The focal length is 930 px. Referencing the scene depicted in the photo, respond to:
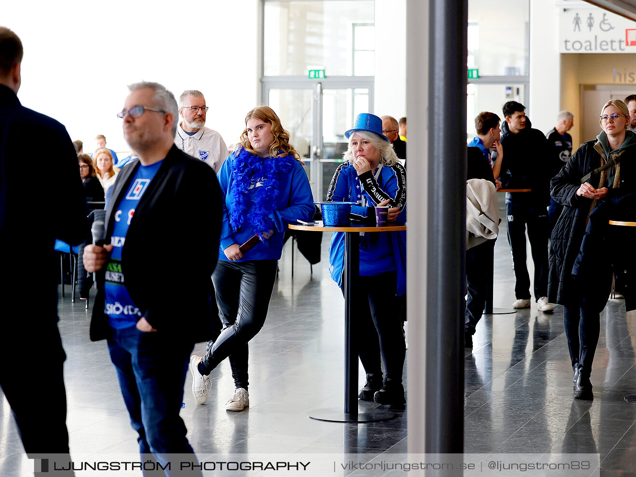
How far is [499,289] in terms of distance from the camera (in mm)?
9140

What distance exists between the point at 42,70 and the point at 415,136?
11.6m

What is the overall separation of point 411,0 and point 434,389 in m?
1.25

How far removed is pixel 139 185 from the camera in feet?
9.18

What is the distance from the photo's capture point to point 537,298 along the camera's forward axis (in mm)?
8031

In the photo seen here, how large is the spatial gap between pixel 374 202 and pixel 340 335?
2429mm

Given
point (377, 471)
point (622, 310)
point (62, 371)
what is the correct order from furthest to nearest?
1. point (622, 310)
2. point (377, 471)
3. point (62, 371)

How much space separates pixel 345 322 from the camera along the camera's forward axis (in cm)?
449

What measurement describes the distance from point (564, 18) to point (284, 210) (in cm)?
1198

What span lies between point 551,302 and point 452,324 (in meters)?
2.28

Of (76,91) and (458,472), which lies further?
(76,91)

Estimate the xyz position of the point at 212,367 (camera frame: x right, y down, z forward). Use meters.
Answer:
(-0.54, 0.66, 4.77)

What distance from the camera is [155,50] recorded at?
1551 centimetres

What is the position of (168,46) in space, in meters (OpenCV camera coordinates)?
(-2.54, -3.25, 15.76)

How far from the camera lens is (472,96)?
16.2 m

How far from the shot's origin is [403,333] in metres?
4.86

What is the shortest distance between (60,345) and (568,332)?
334 centimetres

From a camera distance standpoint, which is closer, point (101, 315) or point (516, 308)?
point (101, 315)

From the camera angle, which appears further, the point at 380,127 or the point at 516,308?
the point at 516,308

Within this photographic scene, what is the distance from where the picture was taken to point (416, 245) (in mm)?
3034

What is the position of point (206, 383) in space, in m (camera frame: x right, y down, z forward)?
(-0.58, 0.76, 4.87)

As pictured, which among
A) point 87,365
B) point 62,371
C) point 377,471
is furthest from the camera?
point 87,365

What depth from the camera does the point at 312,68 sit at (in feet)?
56.3
